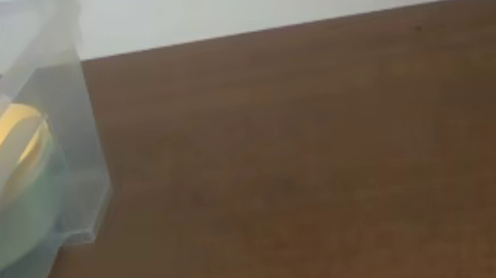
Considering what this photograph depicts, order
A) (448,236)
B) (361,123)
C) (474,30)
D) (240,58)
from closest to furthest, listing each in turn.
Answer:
(448,236), (361,123), (474,30), (240,58)

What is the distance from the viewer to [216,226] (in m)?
0.38

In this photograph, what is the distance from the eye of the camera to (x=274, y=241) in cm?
36.0

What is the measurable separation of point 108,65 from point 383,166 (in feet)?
1.10

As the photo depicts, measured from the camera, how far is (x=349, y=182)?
390 mm

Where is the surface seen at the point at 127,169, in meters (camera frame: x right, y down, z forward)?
(-0.089, 0.022, 0.456)

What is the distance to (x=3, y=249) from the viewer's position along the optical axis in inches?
12.82

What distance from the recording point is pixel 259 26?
615mm

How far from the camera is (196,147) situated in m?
0.46

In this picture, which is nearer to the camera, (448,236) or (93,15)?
(448,236)

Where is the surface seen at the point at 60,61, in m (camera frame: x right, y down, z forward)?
(-0.110, -0.046, 0.355)

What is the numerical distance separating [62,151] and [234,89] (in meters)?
0.19

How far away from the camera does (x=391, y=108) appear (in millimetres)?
452

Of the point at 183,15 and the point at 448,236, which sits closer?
the point at 448,236

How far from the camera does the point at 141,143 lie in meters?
0.48

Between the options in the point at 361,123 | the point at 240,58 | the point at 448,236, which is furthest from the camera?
the point at 240,58

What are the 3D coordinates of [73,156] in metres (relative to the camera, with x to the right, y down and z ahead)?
(-0.109, 0.010, 0.383)

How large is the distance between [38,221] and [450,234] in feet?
0.77

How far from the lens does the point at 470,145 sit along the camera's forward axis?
395mm

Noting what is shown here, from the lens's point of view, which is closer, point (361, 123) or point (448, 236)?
point (448, 236)

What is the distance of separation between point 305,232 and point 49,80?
17.2 cm

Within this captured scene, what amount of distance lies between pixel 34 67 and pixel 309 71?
0.882ft

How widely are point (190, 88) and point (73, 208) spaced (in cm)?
19.1
